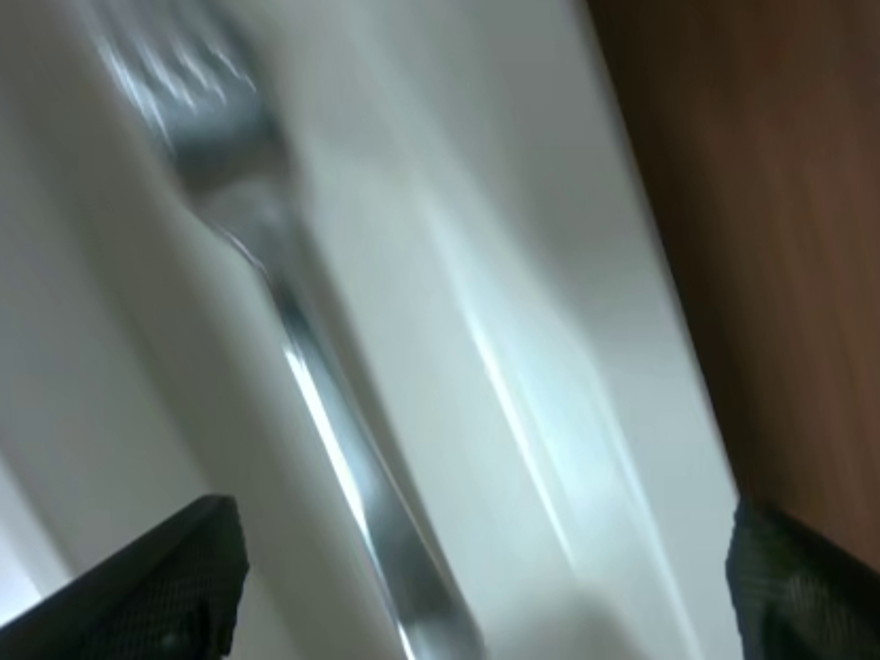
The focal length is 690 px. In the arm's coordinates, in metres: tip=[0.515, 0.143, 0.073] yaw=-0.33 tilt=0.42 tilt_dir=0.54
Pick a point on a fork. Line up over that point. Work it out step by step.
Fork: at (290, 303)
Spot straight below the gripper: (393, 388)
Offset right in the image ≈ -0.023 m
Offset up in the image ≈ 0.022 m
Image right, in the arm's axes = (cos(yaw), sin(yaw)) = (cos(-0.33), sin(-0.33)) = (0.946, -0.324)
Image up, in the arm's axes = (-sin(yaw), cos(yaw)) = (0.324, 0.946)
Move = offset right × image right + offset up × image up = -0.023 × (0.946, -0.324) + 0.022 × (0.324, 0.946) = (-0.015, 0.028) m
Target = tip + move = (0.515, 0.143) + (-0.015, 0.028) = (0.500, 0.171) m
Distance to move = √((-0.015)² + 0.028²) = 0.032 m
Lined up to begin with (within 0.02 m)? 0.032 ≥ 0.02, so no
